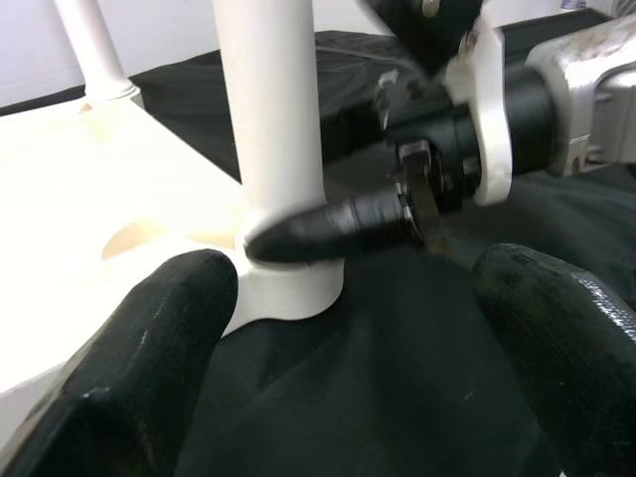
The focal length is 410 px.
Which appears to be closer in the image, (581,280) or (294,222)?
(581,280)

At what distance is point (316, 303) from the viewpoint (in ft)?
0.63

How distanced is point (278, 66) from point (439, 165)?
70 mm

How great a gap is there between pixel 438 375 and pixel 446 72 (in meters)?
0.12

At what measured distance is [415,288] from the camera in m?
0.20

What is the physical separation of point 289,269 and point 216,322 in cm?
9.0

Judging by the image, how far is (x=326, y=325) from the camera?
0.632ft

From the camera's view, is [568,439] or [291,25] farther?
[291,25]

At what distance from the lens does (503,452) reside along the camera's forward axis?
0.464ft

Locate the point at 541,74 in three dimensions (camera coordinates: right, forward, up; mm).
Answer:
(85, 156, 63)

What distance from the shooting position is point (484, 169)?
0.15 m

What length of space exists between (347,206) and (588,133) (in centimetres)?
9.6

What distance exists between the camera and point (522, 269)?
8.0 centimetres

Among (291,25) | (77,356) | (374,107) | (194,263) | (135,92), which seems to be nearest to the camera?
(77,356)

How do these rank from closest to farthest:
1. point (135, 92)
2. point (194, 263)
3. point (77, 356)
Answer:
1. point (77, 356)
2. point (194, 263)
3. point (135, 92)

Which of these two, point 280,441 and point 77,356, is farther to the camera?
point 280,441

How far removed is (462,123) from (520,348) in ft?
0.33

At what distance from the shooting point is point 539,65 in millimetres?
157

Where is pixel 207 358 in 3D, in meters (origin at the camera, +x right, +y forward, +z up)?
(-0.023, 0.081, -0.024)

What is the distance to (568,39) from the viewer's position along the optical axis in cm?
15.4

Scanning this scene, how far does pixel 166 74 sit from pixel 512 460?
22.34 inches

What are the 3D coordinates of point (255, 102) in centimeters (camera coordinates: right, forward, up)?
(-2.3, 14.3, 4.8)

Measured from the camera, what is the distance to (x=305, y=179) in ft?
0.52
